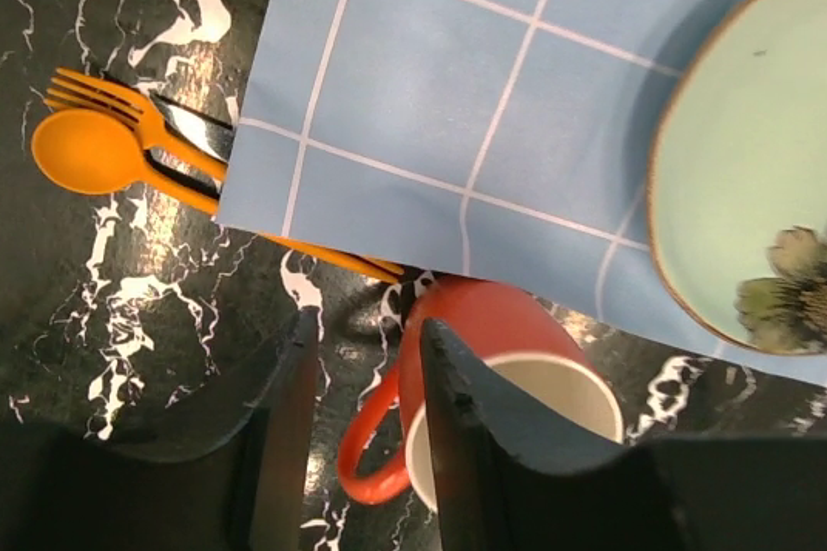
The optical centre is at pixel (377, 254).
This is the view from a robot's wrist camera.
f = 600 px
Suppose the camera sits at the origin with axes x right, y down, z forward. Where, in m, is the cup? [0.047, 0.025, 0.237]
